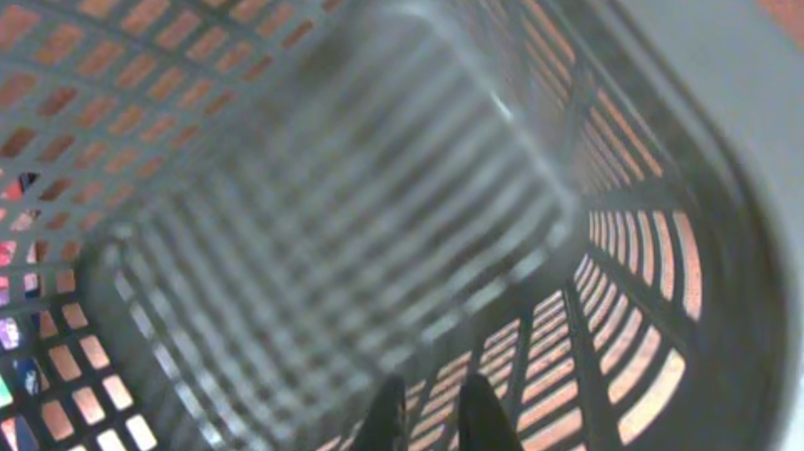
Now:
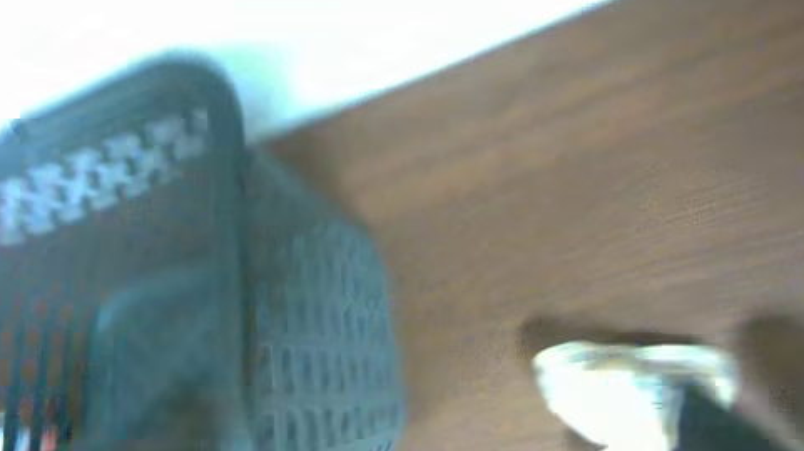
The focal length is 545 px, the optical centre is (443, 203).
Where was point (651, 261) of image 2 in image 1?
out of view
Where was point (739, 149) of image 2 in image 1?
out of view
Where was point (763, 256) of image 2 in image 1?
out of view
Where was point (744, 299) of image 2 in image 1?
out of view
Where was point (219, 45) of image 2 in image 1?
out of view
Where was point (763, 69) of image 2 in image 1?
out of view
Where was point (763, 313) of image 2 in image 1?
out of view
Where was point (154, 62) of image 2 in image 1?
out of view
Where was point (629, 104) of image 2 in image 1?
out of view
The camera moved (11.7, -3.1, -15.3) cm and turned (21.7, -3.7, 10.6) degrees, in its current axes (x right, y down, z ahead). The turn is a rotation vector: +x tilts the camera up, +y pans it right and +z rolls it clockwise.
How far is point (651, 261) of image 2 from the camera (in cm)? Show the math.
Match in image 1: out of view, so can't triangulate
Estimated depth: about 45.6 cm
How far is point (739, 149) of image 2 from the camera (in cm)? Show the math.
Match in image 1: out of view, so can't triangulate
Estimated depth: about 45.8 cm
